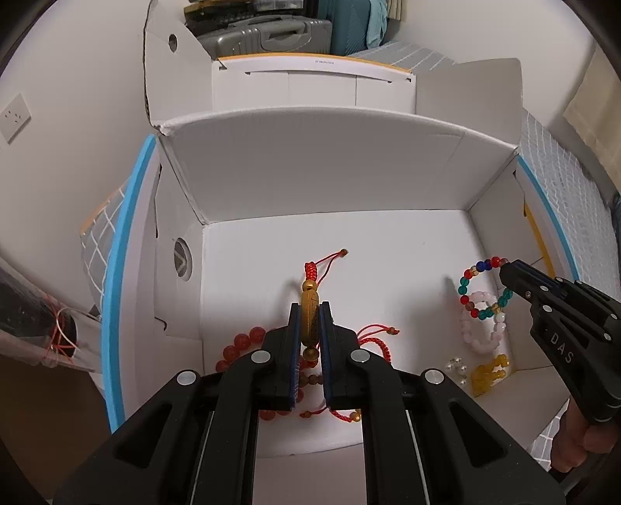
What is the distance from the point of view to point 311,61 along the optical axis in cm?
28.1

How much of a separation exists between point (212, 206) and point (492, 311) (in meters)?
0.28

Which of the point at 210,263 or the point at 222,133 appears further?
the point at 210,263

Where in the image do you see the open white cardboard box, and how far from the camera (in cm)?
[311, 155], 17.0 cm

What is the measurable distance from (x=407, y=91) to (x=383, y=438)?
0.47 m

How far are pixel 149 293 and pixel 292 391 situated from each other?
0.10m

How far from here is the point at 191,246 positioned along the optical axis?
191 millimetres

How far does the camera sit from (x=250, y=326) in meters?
0.19

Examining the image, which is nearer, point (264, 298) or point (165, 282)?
point (165, 282)

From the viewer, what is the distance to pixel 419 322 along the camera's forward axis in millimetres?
202

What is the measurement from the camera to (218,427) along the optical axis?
0.04 m

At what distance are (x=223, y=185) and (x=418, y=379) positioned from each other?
0.19 meters

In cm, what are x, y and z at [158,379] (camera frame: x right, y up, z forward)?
(-8.3, -6.8, 9.9)

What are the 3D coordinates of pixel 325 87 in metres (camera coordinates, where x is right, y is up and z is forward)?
(0.027, 0.264, 0.308)

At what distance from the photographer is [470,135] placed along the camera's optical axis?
0.15 m

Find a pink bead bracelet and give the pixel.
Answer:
(482, 335)

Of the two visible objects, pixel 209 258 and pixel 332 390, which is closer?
pixel 332 390

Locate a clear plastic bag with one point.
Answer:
(35, 326)

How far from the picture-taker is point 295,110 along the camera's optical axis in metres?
0.13

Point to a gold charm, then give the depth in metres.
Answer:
[309, 324], 0.108 metres

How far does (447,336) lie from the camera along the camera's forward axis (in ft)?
0.65
